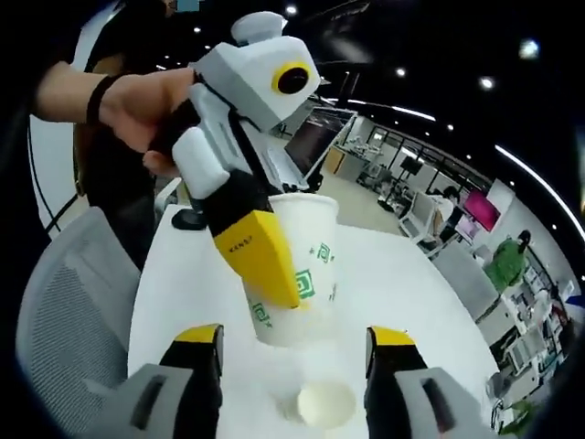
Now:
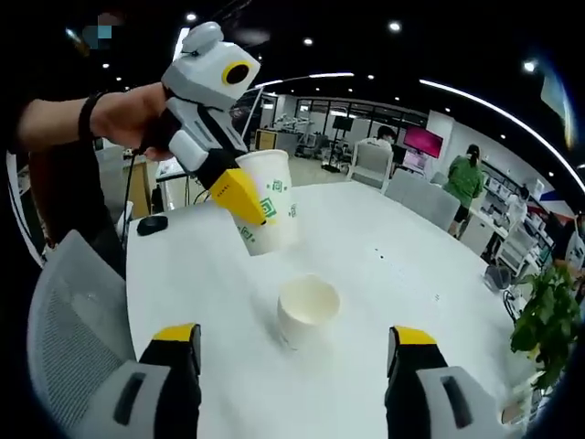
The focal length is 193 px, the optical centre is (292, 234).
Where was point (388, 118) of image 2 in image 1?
[454, 173]
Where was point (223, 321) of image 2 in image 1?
[230, 365]
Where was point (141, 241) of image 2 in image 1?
[172, 234]
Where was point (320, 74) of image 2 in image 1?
[403, 109]
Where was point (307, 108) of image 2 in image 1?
[381, 138]
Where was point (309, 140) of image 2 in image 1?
[373, 170]
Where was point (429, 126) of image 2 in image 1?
[490, 195]
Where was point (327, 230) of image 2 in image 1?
[368, 292]
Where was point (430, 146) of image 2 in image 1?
[486, 217]
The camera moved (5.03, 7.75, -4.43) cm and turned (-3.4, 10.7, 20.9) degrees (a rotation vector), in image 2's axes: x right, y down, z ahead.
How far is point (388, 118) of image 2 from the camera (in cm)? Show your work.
Match in image 1: (454, 173)
Lens distortion: too large to triangulate
Depth ≈ 423.6 cm
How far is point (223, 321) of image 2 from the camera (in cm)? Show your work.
Match in image 1: (230, 365)
Lens distortion: too large to triangulate
Depth ≈ 28.2 cm
